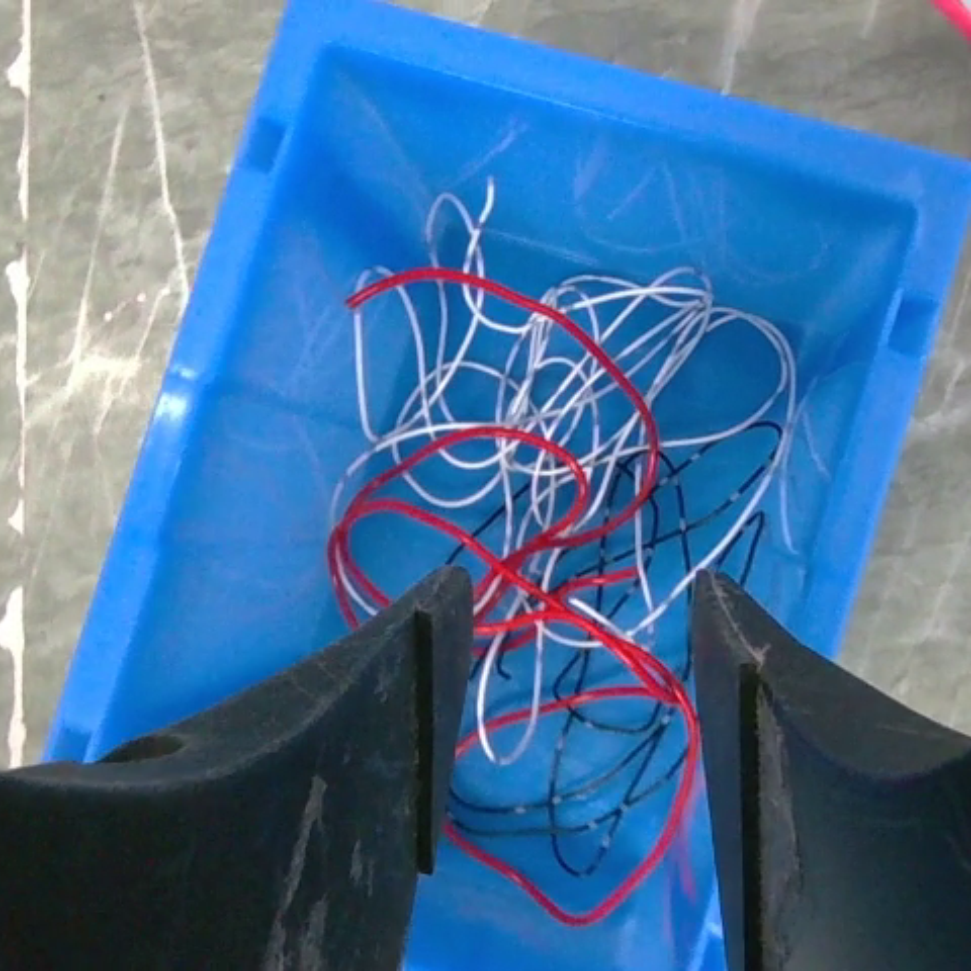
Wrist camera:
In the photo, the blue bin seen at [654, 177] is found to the right of the gripper.
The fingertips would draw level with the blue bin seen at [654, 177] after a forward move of 11 cm.
